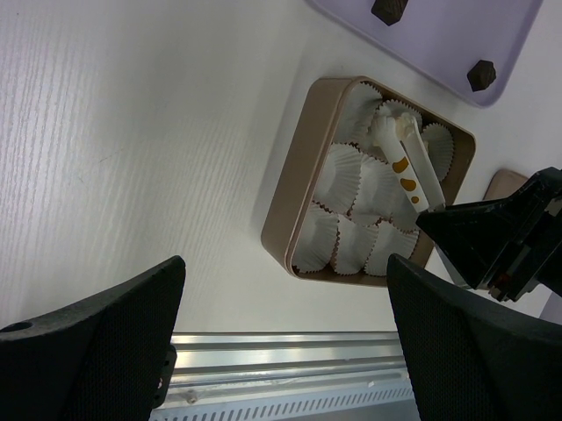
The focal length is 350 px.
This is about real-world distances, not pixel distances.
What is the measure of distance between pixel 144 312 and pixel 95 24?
0.222 metres

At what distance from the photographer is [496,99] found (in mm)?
422

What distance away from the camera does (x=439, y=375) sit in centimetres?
9.6

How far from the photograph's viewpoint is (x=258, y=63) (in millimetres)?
292

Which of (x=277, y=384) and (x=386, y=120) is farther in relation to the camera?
(x=277, y=384)

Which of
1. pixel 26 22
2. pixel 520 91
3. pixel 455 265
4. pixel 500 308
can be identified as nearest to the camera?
pixel 500 308

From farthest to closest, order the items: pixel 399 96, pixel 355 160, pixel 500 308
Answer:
1. pixel 355 160
2. pixel 399 96
3. pixel 500 308

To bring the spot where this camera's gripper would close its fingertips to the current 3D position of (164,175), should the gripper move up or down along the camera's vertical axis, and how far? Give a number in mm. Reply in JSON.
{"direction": "up", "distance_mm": 49}

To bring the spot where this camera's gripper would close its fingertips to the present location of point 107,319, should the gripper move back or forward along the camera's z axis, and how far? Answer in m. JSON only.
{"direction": "back", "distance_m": 0.065}

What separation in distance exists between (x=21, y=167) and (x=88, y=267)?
0.091 m

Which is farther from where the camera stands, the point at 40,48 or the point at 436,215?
the point at 436,215

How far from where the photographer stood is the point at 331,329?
1.449 feet

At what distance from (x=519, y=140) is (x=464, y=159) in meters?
0.188

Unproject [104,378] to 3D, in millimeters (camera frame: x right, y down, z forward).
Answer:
(-44, 41, 83)

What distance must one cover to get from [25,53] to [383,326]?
486 millimetres

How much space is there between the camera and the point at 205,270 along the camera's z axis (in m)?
0.333

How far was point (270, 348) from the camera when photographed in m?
0.404

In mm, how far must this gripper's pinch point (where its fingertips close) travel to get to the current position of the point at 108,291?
71

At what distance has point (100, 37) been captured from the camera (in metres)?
0.237

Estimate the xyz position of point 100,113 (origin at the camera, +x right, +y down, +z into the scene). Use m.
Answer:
(-0.137, -0.072, 0.252)

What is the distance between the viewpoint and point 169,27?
25.4 cm

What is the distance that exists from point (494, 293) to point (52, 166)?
0.337 m

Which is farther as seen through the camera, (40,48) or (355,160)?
(355,160)

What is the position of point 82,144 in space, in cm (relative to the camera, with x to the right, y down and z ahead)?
(-15.1, -5.0, 25.2)

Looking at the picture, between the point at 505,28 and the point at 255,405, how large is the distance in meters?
0.544

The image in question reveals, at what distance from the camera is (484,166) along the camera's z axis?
0.473m

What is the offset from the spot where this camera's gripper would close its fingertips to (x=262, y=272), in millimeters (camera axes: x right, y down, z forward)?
(-23, 45, 214)
